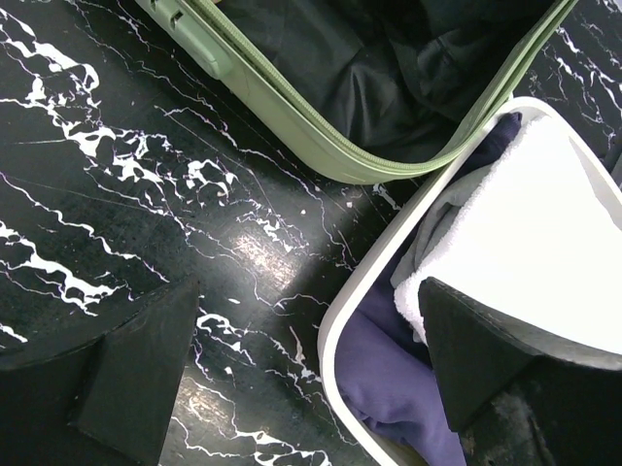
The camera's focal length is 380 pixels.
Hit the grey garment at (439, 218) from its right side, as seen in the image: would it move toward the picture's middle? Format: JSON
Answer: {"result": "yes"}
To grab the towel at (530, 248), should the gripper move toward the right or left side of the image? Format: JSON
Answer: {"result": "right"}
